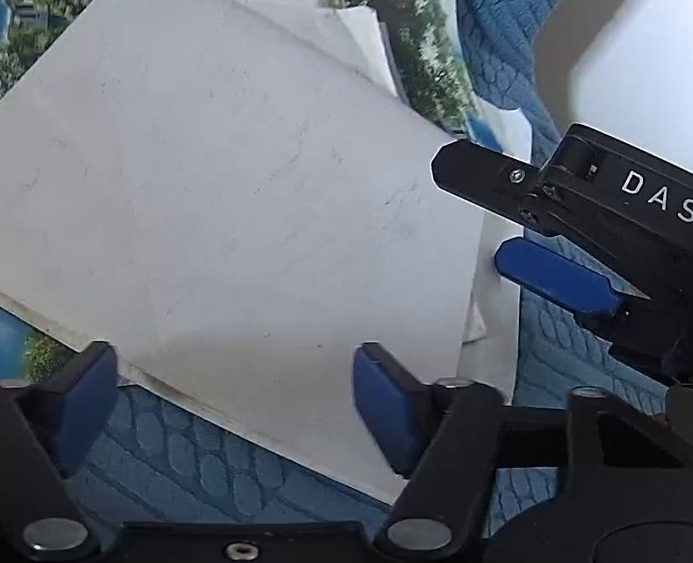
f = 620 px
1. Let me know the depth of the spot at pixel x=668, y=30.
385 mm
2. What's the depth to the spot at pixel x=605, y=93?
442 mm
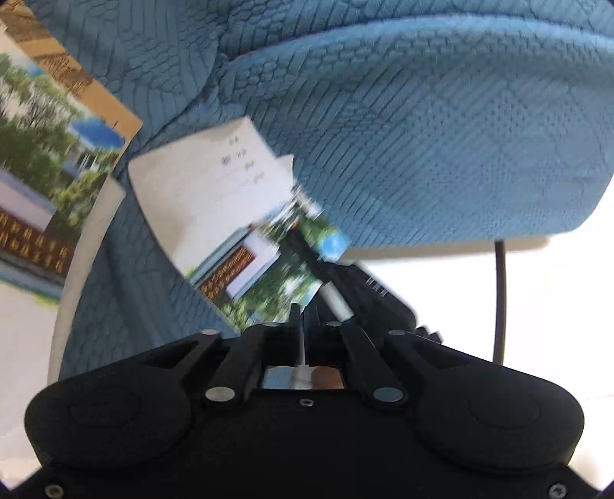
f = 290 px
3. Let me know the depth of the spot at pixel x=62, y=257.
87 mm
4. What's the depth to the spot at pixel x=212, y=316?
249 mm
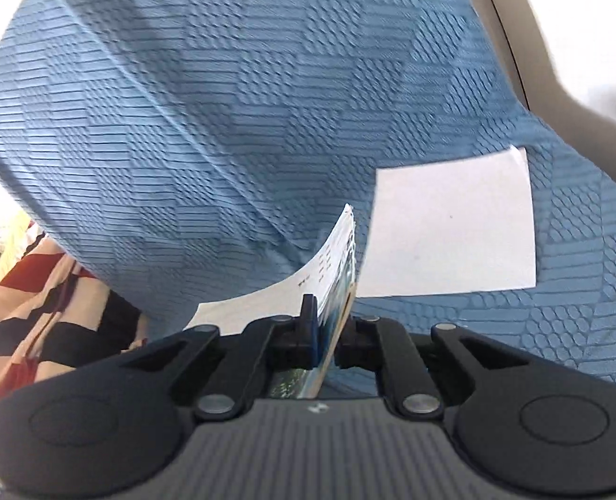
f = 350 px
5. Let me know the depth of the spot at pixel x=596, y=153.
340 mm
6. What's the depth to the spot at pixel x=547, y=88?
362 mm
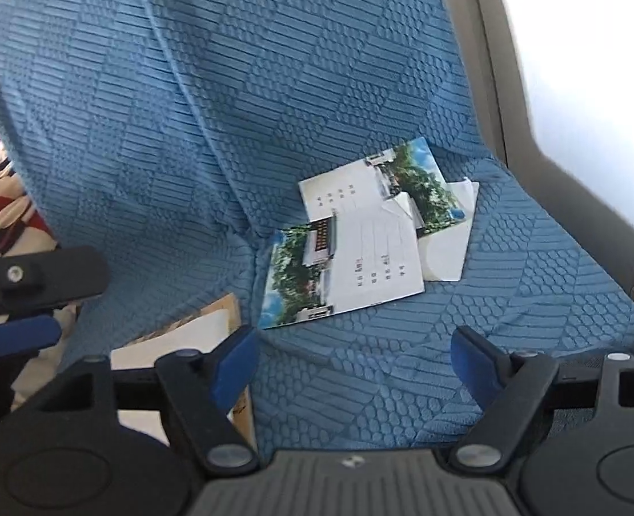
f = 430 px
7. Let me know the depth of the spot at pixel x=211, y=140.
510 mm
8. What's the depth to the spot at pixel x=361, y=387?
348 mm
